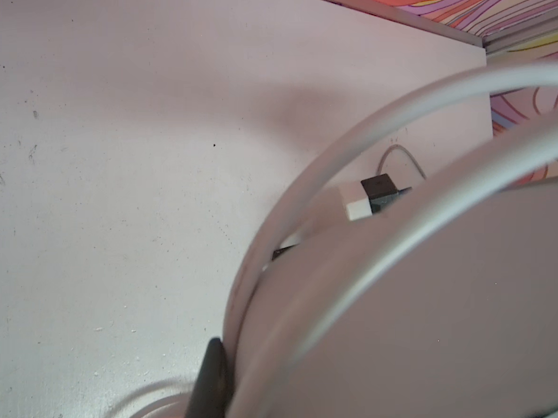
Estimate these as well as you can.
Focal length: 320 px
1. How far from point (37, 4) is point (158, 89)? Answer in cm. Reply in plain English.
Measured in 3D, the distance from point (158, 89) to point (37, 4) is 11.7 cm.
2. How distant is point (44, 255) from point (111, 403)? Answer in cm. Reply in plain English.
As the crow flies, point (111, 403) to point (44, 255) is 13.6 cm.
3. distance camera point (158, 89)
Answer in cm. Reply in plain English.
Measured from the camera, point (158, 89) is 29.1 cm away.
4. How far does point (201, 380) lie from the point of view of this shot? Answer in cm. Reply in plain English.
The estimated depth of point (201, 380) from the camera is 7.8 cm.
